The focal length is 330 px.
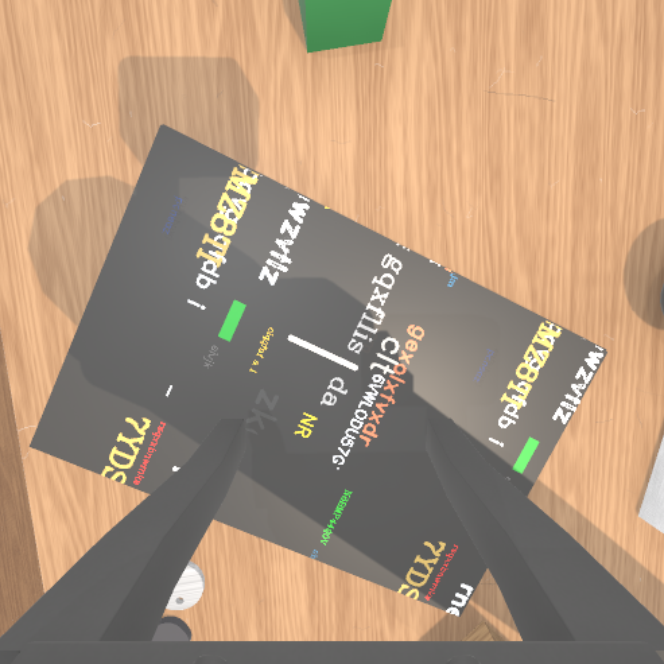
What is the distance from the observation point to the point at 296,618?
177mm

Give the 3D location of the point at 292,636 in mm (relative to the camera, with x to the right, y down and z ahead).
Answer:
(-21, 167, 178)

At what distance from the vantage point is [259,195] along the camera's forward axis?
13.4cm

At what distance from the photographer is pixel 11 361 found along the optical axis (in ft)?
0.511

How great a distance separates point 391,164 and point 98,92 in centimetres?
13.3

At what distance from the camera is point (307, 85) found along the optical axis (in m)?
0.148

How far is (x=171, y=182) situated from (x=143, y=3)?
0.273 ft

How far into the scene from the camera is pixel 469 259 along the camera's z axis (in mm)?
159

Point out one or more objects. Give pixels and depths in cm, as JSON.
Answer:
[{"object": "book", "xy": [306, 372], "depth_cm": 14.3}]

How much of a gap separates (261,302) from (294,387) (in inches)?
1.56

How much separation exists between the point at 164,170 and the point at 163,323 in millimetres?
62

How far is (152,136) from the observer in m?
0.147

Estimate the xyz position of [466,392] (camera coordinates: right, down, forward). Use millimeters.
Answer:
(62, 28, 147)

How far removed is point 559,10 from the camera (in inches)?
5.84

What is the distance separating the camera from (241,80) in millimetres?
146
